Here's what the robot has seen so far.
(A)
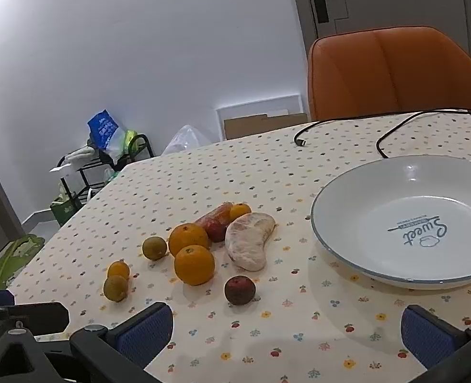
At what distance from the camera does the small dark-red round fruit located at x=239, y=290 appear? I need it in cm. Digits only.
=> 28.5
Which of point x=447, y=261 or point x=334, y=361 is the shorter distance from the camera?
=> point x=334, y=361
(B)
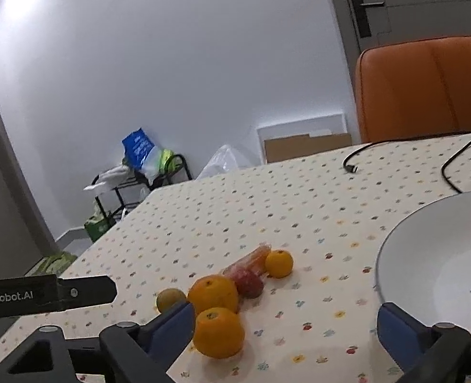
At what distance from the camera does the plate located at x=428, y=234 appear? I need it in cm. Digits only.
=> 25.3
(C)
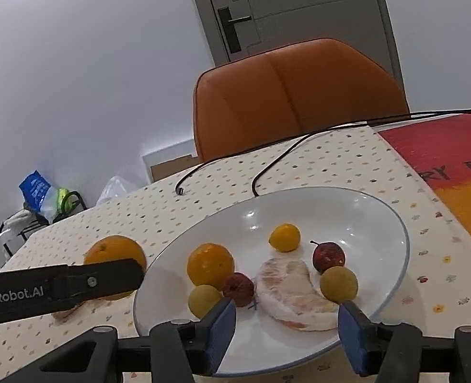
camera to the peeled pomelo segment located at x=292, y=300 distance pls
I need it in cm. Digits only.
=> 22.2
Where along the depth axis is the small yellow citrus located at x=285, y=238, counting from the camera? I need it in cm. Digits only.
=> 29.8
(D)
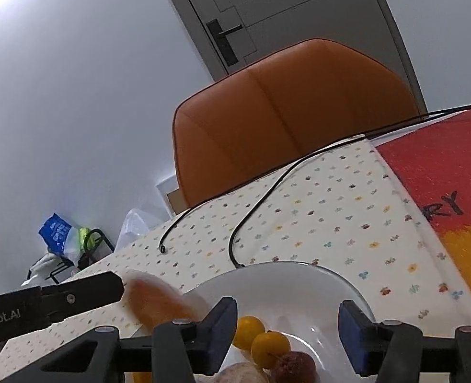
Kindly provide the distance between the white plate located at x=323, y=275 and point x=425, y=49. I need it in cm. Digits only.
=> 142.4
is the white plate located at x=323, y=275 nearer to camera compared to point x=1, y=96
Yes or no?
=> Yes.
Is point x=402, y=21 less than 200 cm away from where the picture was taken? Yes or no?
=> Yes.
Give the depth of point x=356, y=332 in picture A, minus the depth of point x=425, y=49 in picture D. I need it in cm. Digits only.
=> -102.5
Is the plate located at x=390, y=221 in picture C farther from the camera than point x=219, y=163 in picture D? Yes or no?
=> No.
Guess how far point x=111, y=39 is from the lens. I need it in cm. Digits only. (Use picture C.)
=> 164.5
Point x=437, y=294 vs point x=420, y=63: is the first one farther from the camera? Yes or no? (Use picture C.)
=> No.
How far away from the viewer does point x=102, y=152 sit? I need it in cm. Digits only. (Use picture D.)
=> 181.2
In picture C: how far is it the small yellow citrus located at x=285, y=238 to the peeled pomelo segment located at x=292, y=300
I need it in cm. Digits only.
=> 8.3
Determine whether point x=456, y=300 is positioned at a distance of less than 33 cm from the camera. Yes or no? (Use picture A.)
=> Yes.
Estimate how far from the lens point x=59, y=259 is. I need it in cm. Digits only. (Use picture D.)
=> 192.9
